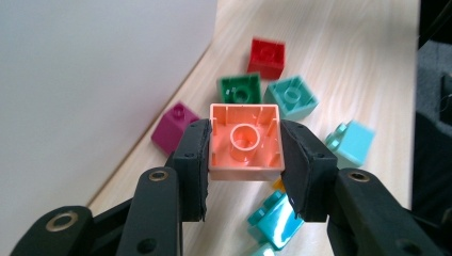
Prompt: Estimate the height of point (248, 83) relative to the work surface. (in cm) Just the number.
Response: 2.8

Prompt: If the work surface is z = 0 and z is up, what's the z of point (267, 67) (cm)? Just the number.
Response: 1.9

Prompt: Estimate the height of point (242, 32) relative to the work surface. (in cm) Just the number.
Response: 0.0

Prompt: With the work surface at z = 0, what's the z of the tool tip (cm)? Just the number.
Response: 7.0

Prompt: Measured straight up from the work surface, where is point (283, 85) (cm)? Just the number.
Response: 2.0

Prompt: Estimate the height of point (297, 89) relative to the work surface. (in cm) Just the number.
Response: 1.7

